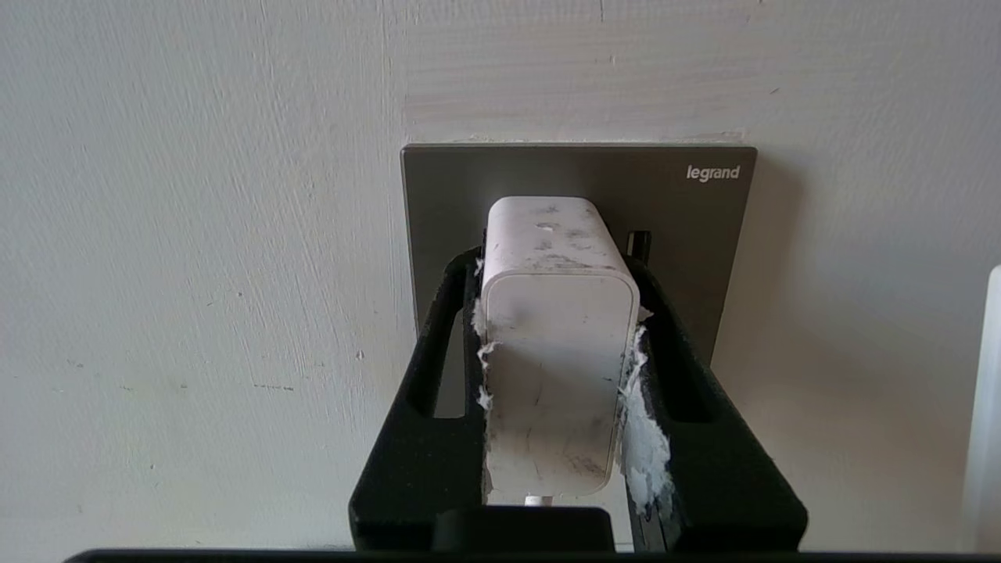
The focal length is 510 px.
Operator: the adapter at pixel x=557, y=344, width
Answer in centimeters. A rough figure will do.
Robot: 3 centimetres
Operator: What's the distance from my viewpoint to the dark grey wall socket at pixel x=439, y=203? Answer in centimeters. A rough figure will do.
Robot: 13 centimetres
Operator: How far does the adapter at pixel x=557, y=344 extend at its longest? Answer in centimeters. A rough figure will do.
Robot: 7 centimetres
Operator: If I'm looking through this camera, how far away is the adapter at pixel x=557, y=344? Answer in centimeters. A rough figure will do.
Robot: 10 centimetres
